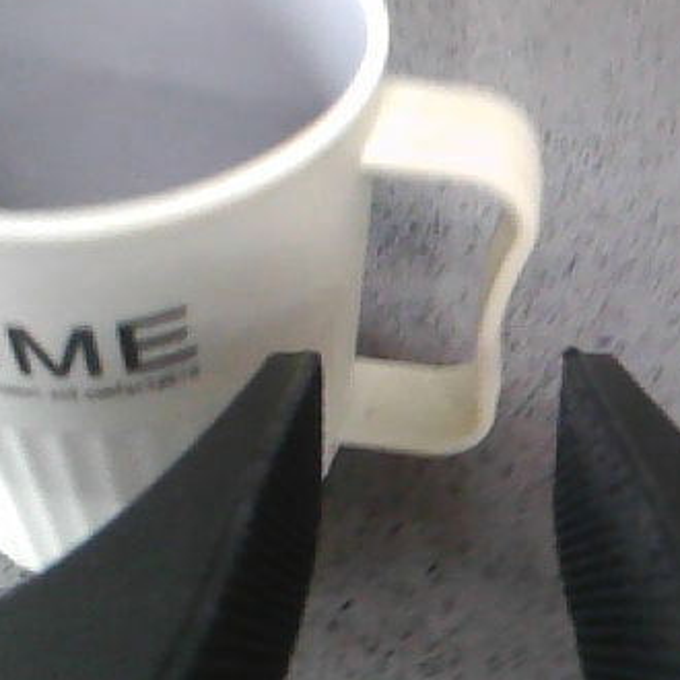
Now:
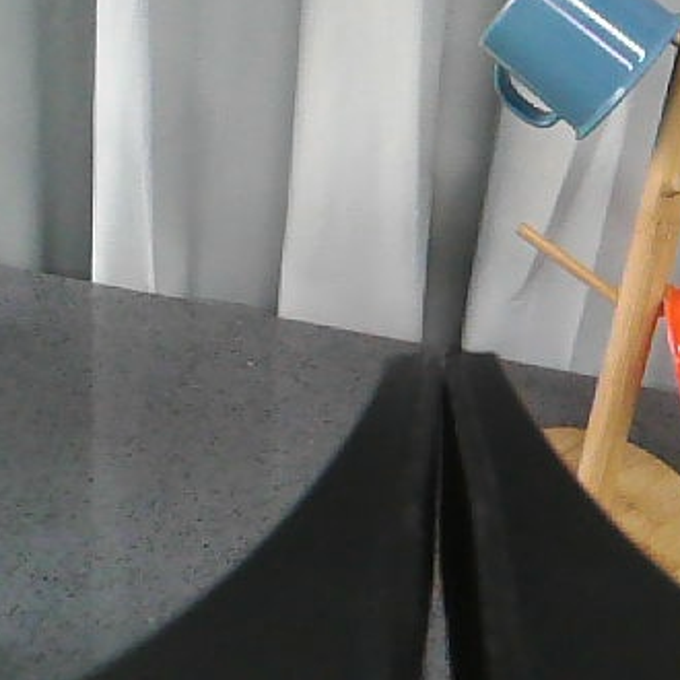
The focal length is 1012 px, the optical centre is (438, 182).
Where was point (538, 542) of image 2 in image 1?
on the gripper
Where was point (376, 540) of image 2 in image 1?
on the gripper
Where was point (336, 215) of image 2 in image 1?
out of view
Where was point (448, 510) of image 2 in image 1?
on the gripper
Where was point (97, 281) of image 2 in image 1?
out of view
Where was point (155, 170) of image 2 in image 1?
out of view
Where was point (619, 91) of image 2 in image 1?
out of view
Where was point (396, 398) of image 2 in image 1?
on the gripper
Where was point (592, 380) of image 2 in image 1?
out of view
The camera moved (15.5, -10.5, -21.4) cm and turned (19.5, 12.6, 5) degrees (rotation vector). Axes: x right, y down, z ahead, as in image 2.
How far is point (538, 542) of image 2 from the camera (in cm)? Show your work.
Same point in image 1: it moves with the camera, so can't triangulate
Depth by eye ≈ 7.4 cm
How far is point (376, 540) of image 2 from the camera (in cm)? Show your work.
Same point in image 1: it moves with the camera, so can't triangulate
Depth by eye ≈ 7.5 cm
